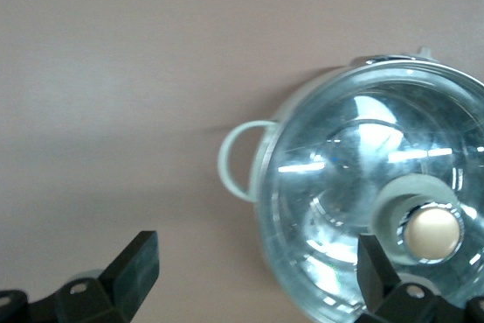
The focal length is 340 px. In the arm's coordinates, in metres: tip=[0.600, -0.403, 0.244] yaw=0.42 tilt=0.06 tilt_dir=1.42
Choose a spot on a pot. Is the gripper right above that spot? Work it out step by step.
Pot: at (396, 148)
Spot straight below the gripper: (262, 197)
Offset right in the picture ≈ 0.146 m
Offset up in the picture ≈ 0.026 m
Picture right, in the arm's axes = (cos(yaw), sin(yaw)) = (cos(0.42), sin(0.42)) = (0.913, 0.408)
Picture up, in the arm's axes = (-sin(yaw), cos(yaw)) = (-0.408, 0.913)
Move = offset right × picture right + offset up × picture up = 0.146 × (0.913, 0.408) + 0.026 × (-0.408, 0.913) = (0.123, 0.083) m
New position = tip + move = (0.600, -0.403) + (0.123, 0.083) = (0.723, -0.320) m
Length of the move = √(0.123² + 0.083²) = 0.148 m
Lined up (within 0.02 m)? 0.148 ≥ 0.02, so no
